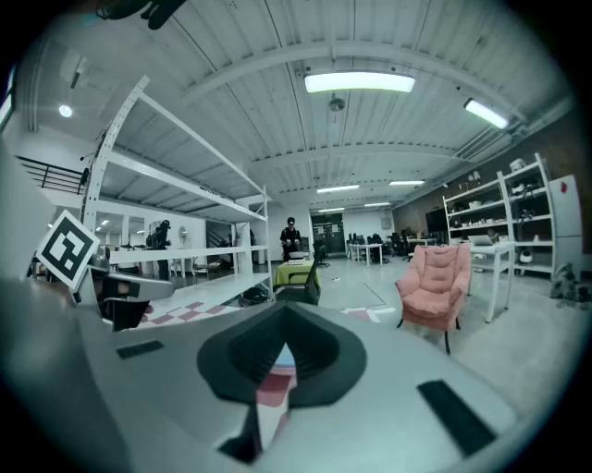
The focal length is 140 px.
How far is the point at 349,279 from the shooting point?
319.2cm

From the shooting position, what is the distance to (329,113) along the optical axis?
1651 mm

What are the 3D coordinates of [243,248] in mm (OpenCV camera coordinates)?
(-455, 130, 1387)

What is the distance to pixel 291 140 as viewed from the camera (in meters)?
2.28

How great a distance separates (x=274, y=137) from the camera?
2150 millimetres

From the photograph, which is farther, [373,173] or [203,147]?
[373,173]

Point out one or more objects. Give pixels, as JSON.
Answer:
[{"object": "blue plate", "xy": [280, 359]}]

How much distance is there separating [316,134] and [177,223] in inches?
175.16

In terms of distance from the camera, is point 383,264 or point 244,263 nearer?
point 244,263

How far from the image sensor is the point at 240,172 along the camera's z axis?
4.658ft

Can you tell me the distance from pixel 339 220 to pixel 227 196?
4.52 m

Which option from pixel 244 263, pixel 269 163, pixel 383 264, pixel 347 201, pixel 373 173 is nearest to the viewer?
pixel 244 263

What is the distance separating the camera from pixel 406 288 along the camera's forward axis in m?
1.01

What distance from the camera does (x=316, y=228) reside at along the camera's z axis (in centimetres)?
549.9

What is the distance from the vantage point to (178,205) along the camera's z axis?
1.08 meters

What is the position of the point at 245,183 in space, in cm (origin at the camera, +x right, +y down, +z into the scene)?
(-54.8, -68.0, 169.1)

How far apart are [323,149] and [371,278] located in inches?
122.71

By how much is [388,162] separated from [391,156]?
0.841 feet
